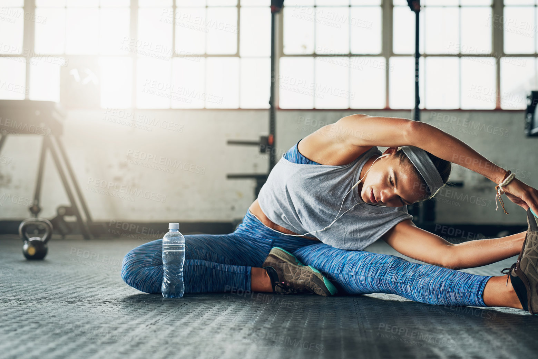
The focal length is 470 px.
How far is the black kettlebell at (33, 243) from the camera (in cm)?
261.3
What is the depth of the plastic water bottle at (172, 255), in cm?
151.5
